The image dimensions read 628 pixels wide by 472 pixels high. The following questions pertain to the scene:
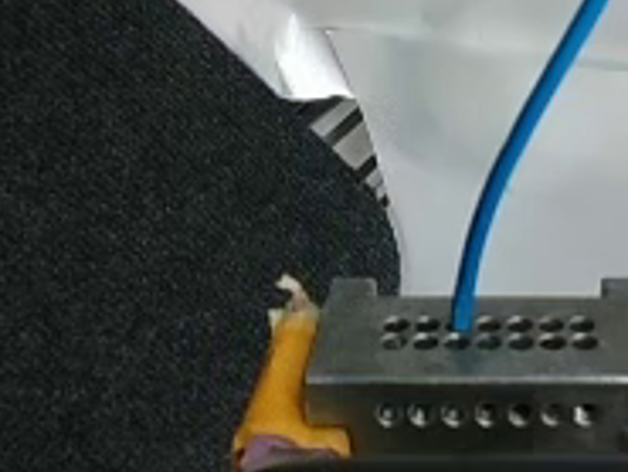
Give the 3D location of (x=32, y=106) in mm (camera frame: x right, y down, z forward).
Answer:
(-114, -54, 444)

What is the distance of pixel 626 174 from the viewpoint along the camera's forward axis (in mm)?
392

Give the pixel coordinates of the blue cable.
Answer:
(544, 93)

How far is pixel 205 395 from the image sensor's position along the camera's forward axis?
434 mm

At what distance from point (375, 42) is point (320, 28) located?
0.030 m

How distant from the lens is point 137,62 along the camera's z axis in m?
0.473

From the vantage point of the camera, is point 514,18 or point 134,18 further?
point 134,18

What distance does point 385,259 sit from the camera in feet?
1.640

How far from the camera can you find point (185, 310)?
44.0 centimetres

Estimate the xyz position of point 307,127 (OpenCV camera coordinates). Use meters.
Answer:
(-0.003, -0.053, 0.498)

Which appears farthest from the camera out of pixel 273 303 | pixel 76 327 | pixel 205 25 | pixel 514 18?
pixel 205 25

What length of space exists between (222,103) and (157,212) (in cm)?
6.5

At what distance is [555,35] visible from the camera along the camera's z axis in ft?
1.247

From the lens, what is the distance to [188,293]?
1.452ft

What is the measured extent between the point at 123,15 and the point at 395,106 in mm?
129

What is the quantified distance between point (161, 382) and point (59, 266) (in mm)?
60

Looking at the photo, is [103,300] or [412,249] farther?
[412,249]

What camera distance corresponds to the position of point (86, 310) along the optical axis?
0.421 m
